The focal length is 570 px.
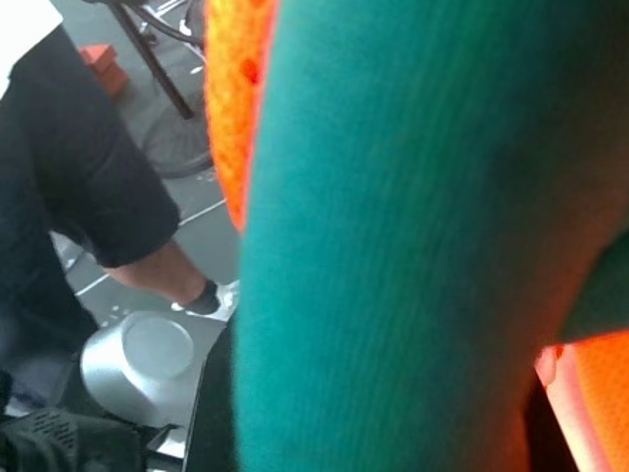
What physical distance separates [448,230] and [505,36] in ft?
0.061

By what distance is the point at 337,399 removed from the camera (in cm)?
5.8

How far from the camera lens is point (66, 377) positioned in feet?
1.329

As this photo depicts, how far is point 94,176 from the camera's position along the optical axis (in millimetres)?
740

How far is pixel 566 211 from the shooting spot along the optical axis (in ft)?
0.190

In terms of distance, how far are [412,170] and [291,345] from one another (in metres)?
0.022

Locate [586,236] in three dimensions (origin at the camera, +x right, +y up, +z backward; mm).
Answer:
(30, 0, -61)

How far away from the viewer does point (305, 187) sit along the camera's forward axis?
0.055m

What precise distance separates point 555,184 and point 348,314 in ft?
0.079

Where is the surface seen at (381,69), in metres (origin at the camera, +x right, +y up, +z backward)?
(0.006, 0.015, -0.051)

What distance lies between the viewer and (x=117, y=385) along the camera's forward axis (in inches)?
15.27

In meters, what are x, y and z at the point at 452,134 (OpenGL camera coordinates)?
(0.013, 0.009, -0.052)

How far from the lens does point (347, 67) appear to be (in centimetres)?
5.2

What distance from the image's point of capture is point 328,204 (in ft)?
0.179

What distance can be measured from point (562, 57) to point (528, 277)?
0.90 inches

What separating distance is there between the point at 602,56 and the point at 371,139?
2.2 cm

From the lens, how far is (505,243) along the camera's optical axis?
5.7 centimetres

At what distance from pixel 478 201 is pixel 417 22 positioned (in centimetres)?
1.8
